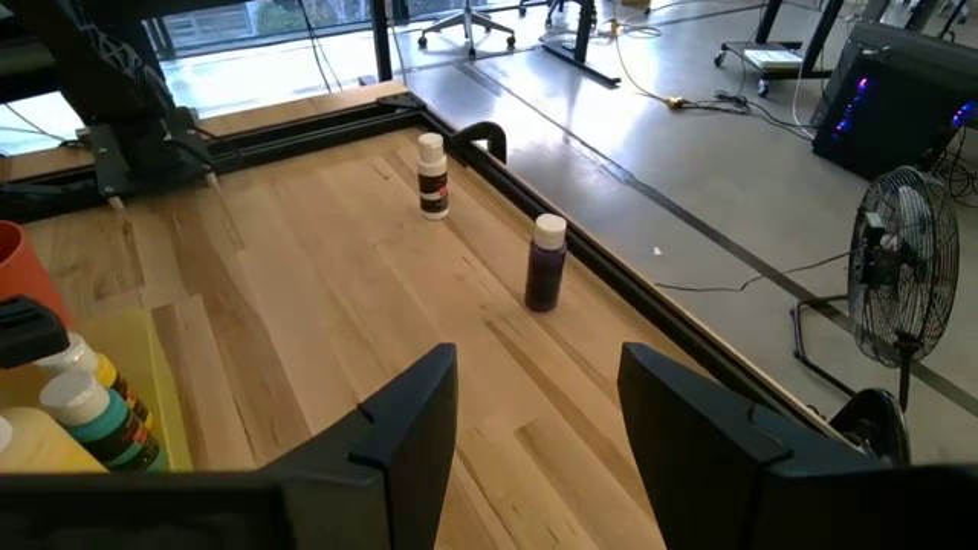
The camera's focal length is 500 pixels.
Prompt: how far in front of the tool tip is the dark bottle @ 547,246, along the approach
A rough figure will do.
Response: Still 33 centimetres.

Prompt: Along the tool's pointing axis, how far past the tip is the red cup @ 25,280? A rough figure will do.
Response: I'd say 24 centimetres.

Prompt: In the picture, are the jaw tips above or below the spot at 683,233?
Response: In the picture, the jaw tips are below the spot at 683,233.

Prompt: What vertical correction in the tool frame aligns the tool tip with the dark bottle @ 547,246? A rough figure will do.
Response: Move the gripper 8 centimetres down.

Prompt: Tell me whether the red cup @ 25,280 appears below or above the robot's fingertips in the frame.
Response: In the frame, the red cup @ 25,280 is above the robot's fingertips.

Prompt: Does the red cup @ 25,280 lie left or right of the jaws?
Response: Left for the red cup @ 25,280.

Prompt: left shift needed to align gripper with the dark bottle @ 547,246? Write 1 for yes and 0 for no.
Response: 0

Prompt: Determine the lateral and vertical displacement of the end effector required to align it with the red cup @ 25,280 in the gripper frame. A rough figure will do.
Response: It's 36 centimetres left and 7 centimetres down.

